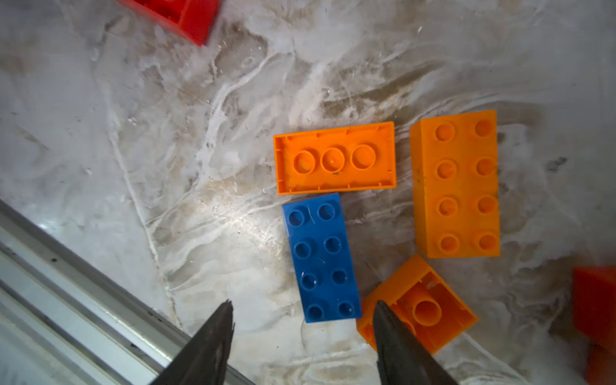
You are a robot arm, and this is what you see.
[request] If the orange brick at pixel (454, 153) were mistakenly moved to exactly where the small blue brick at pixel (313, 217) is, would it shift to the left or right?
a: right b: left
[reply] b
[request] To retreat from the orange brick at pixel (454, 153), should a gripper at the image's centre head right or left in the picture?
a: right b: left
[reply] b
